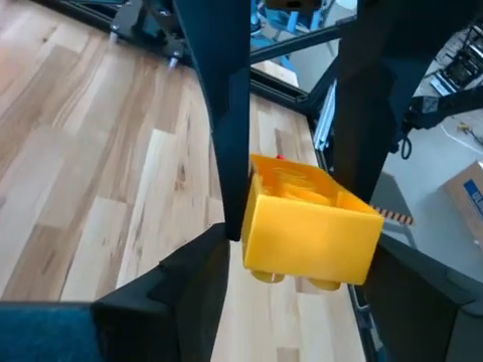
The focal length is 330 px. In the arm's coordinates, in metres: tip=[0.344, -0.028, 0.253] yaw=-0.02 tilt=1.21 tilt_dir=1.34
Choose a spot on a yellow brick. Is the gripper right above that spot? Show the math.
Yellow brick: at (308, 226)
Where the gripper would land: (298, 240)
Offset right in the picture ≈ -0.013 m (measured parallel to the ground, though from here the point appears right of the landing spot)
Offset up in the picture ≈ -0.015 m (measured parallel to the ground, though from here the point appears above the landing spot)
Picture right, in the arm's axes = (cos(yaw), sin(yaw)) = (cos(-0.02), sin(-0.02)) = (1.000, -0.020)
Picture up, in the arm's axes = (-sin(yaw), cos(yaw)) = (0.020, 1.000)
Move = offset right * picture right + offset up * picture up = -0.013 * (1.000, -0.020) + (-0.015) * (0.020, 1.000) = (-0.013, -0.015) m
Goal = tip + move = (0.344, -0.028) + (-0.013, -0.015) = (0.331, -0.043) m
Length of the move = sqrt((-0.013)^2 + (-0.015)^2) = 0.01985 m
Lined up (within 0.02 m)? 0.01985 < 0.02, so yes
